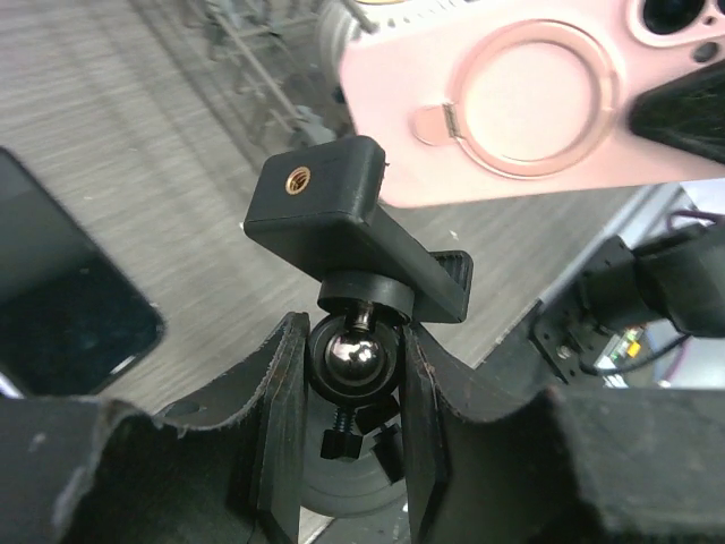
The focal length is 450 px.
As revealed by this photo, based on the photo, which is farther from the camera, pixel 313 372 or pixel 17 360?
pixel 17 360

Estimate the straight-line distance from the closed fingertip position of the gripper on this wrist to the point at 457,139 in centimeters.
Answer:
9.1

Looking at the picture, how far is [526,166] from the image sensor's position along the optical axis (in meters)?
0.177

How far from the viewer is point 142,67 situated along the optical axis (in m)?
0.314

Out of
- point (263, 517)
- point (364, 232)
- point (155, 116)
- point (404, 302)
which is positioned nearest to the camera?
point (263, 517)

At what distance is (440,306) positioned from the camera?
13.1cm

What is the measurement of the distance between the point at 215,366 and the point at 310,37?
11.46 inches

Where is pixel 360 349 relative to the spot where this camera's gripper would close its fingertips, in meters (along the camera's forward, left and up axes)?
(-0.034, -0.003, -0.001)

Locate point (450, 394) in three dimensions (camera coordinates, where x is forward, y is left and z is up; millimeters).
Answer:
(82, -16, -22)

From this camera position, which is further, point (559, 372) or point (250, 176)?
point (559, 372)

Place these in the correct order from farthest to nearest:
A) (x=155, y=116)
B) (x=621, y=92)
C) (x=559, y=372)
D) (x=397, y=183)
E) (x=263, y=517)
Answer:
1. (x=559, y=372)
2. (x=155, y=116)
3. (x=397, y=183)
4. (x=621, y=92)
5. (x=263, y=517)

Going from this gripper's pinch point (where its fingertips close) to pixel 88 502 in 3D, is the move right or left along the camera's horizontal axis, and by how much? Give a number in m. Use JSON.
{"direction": "left", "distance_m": 0.018}

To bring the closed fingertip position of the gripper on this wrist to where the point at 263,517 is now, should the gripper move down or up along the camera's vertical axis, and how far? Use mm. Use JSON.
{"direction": "down", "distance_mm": 25}

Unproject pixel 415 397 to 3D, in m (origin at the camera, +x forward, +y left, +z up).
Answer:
(0.103, -0.012, -0.029)

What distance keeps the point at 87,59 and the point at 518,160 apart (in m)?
0.295

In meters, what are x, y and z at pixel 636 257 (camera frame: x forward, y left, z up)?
(0.382, -0.236, 0.014)

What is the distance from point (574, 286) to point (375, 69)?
0.335 meters

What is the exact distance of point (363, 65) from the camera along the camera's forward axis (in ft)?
0.612

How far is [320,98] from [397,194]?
0.679 ft

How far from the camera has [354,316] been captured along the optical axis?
0.380 ft

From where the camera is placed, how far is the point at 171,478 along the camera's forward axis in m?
0.048

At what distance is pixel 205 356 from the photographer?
27.1cm

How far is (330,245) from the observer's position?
104 mm

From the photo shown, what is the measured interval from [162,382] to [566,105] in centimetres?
24.7

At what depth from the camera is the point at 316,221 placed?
0.318 feet

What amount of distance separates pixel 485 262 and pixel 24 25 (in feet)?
1.250

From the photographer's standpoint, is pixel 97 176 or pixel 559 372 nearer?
pixel 97 176
